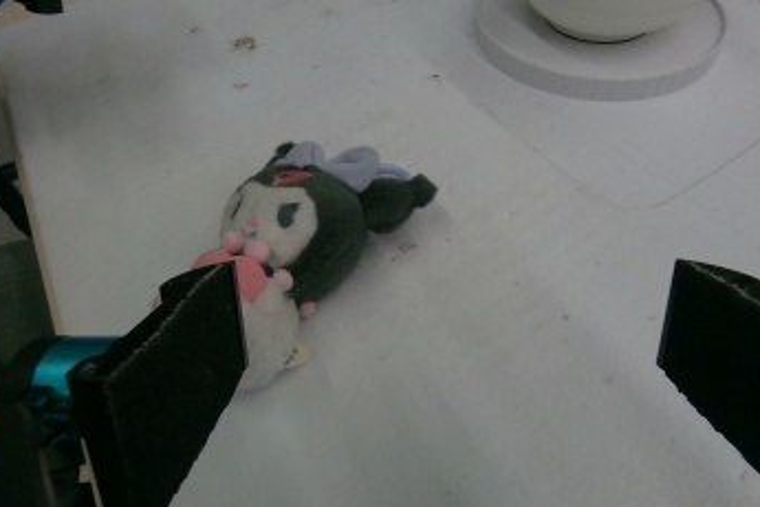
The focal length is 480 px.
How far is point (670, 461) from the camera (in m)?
0.175
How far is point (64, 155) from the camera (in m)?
0.308
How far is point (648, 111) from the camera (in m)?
0.287
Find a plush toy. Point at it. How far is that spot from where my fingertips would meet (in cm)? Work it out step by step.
Where the fingertips would meet: at (438, 291), depth ≈ 11.2 cm
Plush toy: at (305, 210), depth ≈ 19.3 cm
Ahead = object depth - fingertip depth = 19.3 - 11.2 = 8.1 cm
Right of the fingertips ≈ -4.7 cm
Down from the fingertips ≈ -2.8 cm
Distance = sqrt(ahead^2 + right^2 + down^2) = sqrt(8.1^2 + (-4.7)^2 + (-2.8)^2) = 9.8 cm
